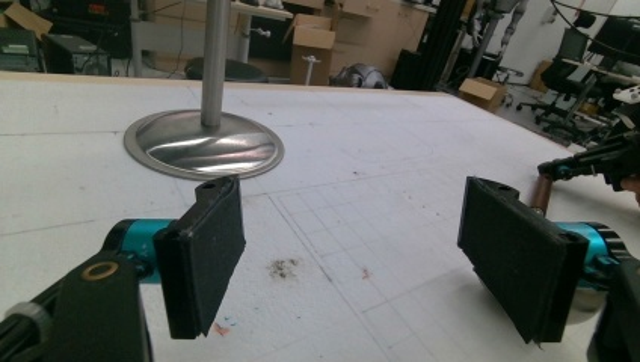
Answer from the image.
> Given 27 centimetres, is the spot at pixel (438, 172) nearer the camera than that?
No
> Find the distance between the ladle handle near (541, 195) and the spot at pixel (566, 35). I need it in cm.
~406.6 centimetres
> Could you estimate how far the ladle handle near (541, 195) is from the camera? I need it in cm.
~37.7 centimetres
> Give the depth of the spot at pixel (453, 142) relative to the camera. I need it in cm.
~49.0 centimetres
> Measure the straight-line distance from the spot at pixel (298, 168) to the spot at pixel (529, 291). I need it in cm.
~26.2 centimetres
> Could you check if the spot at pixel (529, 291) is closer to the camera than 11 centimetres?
Yes
